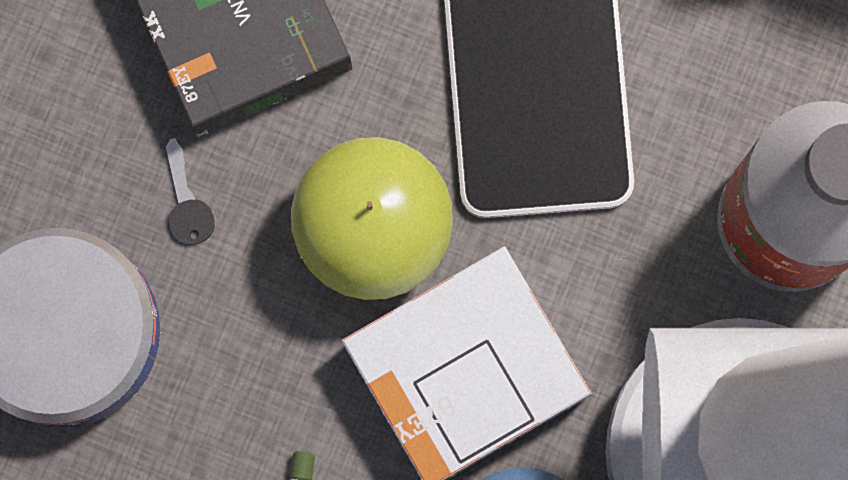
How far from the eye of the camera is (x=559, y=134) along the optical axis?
1.080 metres

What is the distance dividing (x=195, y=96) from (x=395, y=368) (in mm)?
148

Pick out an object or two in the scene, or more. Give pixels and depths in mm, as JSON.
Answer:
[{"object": "can", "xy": [72, 328], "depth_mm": 1043}, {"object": "key", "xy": [187, 205], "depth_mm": 1082}]

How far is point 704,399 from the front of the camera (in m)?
0.912

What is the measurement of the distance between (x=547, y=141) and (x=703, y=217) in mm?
78

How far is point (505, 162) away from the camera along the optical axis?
107.9 cm

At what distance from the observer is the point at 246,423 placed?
107.2cm

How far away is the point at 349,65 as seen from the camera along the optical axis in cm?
108.1

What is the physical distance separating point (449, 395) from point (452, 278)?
5.1 cm

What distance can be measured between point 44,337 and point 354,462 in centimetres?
14.6

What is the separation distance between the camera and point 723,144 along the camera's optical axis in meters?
1.088

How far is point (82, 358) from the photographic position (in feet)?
3.415

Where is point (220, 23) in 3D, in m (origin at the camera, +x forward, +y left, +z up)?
(1.066, 0.089, 0.095)

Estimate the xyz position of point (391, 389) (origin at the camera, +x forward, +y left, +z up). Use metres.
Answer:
(1.044, 0.014, -0.064)

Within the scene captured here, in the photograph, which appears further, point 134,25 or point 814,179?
point 134,25

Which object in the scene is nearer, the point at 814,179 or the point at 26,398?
the point at 814,179

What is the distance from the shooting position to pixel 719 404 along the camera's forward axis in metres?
0.861
